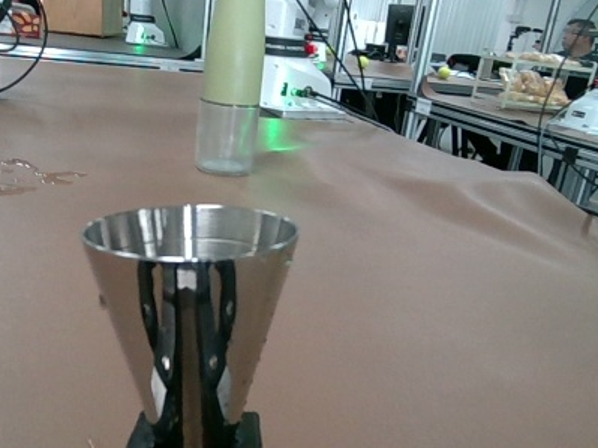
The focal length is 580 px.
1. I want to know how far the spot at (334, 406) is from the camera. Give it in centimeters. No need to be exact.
29
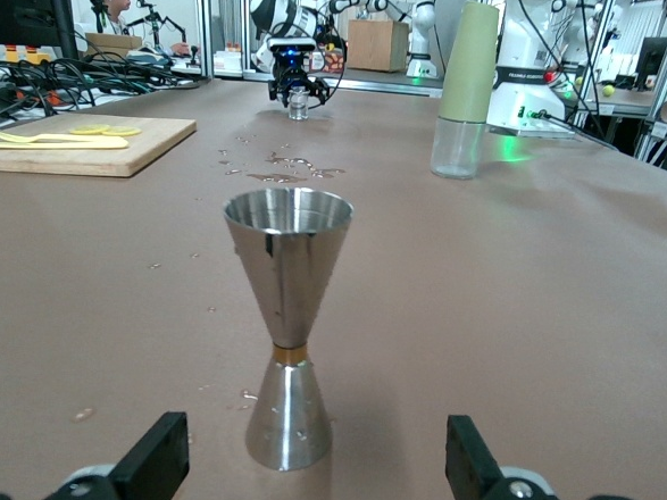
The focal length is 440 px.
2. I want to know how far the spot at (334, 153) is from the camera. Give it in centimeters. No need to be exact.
76
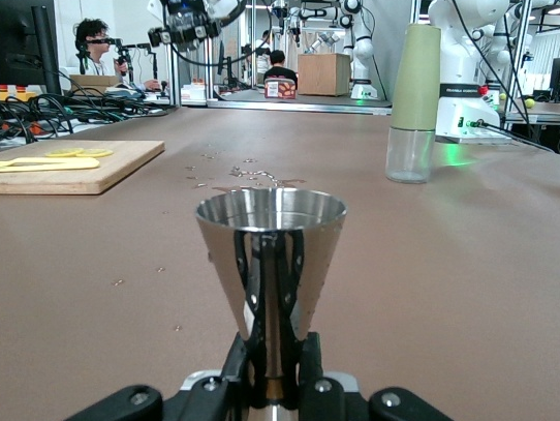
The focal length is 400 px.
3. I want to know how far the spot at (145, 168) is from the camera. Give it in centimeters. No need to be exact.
68
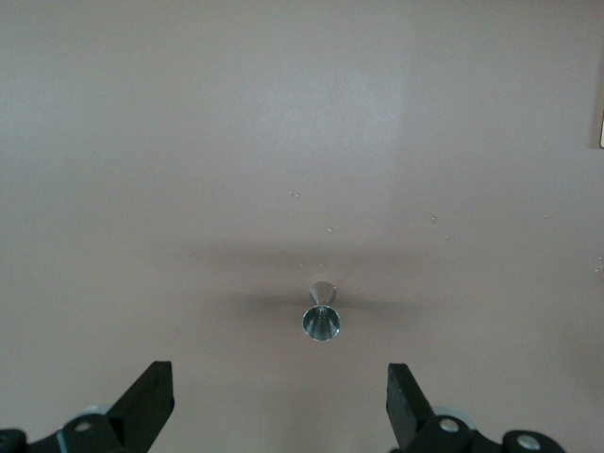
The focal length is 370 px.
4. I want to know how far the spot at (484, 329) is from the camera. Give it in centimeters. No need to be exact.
57
